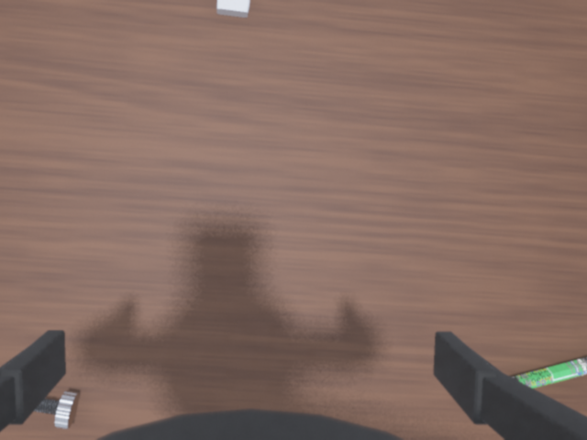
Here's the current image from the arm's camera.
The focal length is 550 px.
Between the surface at (16, 261) and the bolt seen at (61, 409), the distance is 0.085 m.
Between the surface at (576, 302) and the surface at (94, 291), the distance is 0.287 m.
Between the surface at (302, 200) and the surface at (522, 200), the distance is 0.134 m.
Between the surface at (350, 113) and the surface at (475, 295), the distance is 0.132 m.
Measured from the camera, the farther of the surface at (475, 295) and the bolt seen at (61, 409) is the surface at (475, 295).
